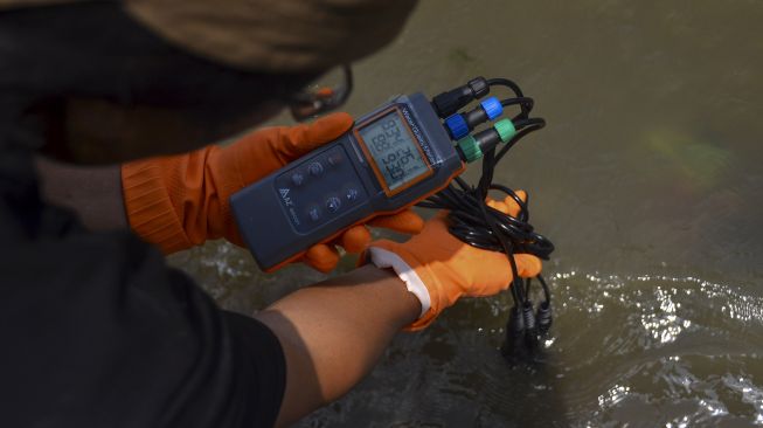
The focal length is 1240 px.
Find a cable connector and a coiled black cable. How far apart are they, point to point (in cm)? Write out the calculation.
Cable connector: at (459, 97), depth ≈ 100.8 cm
Coiled black cable: at (500, 223), depth ≈ 102.8 cm
Difference across the image ≈ 10.9 cm
Depth difference = 102.8 − 100.8 = 2.0 cm
Distance = √(difference across the image² + depth difference²) = √(10.9² + 2.0²) = 11.1 cm
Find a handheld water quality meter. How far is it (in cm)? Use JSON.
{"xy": [347, 181], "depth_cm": 100.3}
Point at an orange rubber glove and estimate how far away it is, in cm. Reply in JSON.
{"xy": [224, 172], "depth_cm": 107.0}
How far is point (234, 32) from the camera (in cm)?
68.1
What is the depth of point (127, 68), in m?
0.686
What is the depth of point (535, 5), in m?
1.289
